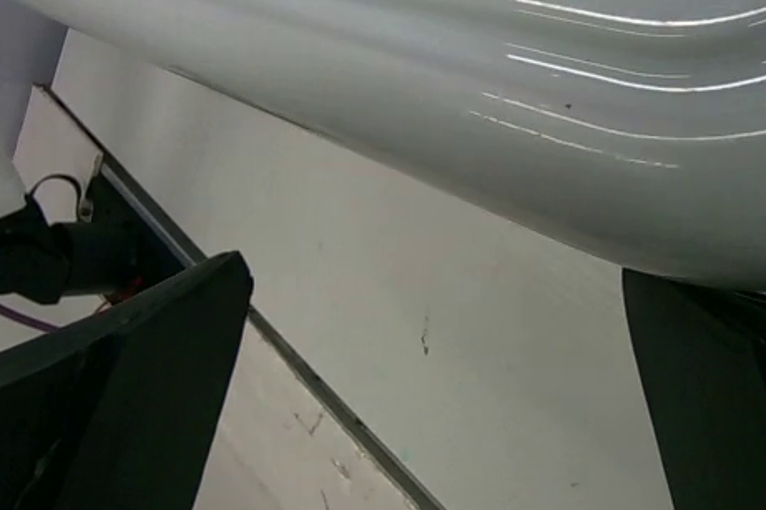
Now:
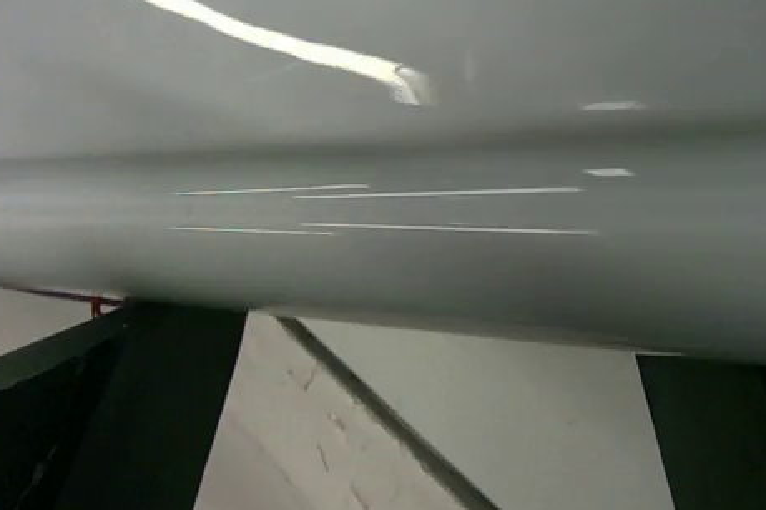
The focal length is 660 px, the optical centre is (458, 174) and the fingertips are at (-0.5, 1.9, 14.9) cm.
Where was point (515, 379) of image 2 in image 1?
[517, 416]
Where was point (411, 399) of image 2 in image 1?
[415, 450]
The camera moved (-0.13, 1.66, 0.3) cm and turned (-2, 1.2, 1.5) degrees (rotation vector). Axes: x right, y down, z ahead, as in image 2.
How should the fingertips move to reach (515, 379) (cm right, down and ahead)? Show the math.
In image 1: (517, 416)
Lens distortion: small
Without the rotation = (517, 416) rotated by (2, -1.2, -1.5) degrees = (508, 388)
Shift in y = 388 - 379 = 9 px, too small to triangulate
Depth by eye ≈ 34.9 cm
Right of the camera = (x - centre x) × depth / focal length = (515 - 458) × 34.9 / 660 = 3.0 cm
Down from the camera = (y - centre y) × depth / focal length = (379 - 174) × 34.9 / 660 = 10.8 cm
From the fingertips = (right, down, depth) - fingertips = (3.0, 10.8, 34.9) - (-0.5, 1.9, 14.9) = (3.5, 8.9, 20.0) cm
If I closed now, would that point be between the fingertips? no
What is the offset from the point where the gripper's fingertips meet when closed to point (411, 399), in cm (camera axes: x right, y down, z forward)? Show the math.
In image 1: (415, 450)
Lens distortion: small
Without the rotation = (415, 450) rotated by (2, -1.2, -1.5) degrees = (409, 425)
Shift in y = 425 - 399 = 26 px
Pixels from centre = 425 - 174 = 251 px
Depth = (focal length × move down - pixels from centre × move ahead) / shift = (660 × 1.66 - 251 × 0.3) / 26 = (1095.6 - 75.3) / 26 = 1020.3 / 26 = 39.2 cm
Right of the camera = (x - centre x) × depth / focal length = (411 - 458) × 39.2 / 660 = -2.8 cm
Down from the camera = (y - centre y) × depth / focal length = (399 - 174) × 39.2 / 660 = 13.4 cm
From the fingertips = (right, down, depth) - fingertips = (-2.8, 13.4, 39.2) - (-0.5, 1.9, 14.9) = (-2.3, 11.5, 24.3) cm
If I closed now, would that point be between the fingertips? no
